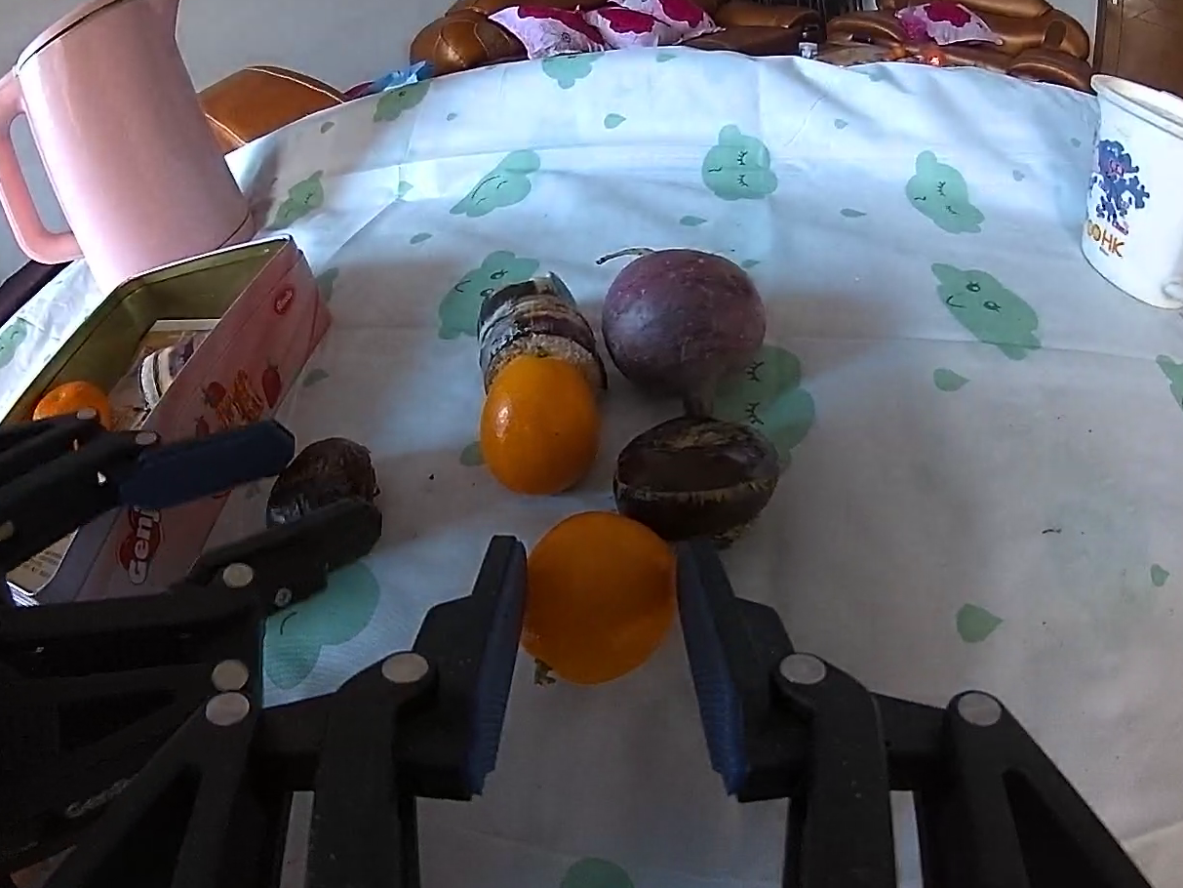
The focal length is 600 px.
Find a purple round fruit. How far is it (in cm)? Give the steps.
Position in the image: (679, 315)
Endpoints: (633, 382), (727, 260)
Size in pixels = sqrt((727 - 633)^2 + (382 - 260)^2) = 154 px
Physical size ≈ 4.7 cm
Depth = focal length * physical size / size in pixels = 600 * 4.7 / 154 = 18.3 cm
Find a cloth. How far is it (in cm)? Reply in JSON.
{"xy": [1085, 504], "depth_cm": 13.7}
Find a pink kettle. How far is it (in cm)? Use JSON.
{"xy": [148, 192], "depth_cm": 30.3}
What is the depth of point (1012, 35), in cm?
218.3
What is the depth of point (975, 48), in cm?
222.7
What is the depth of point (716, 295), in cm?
17.1
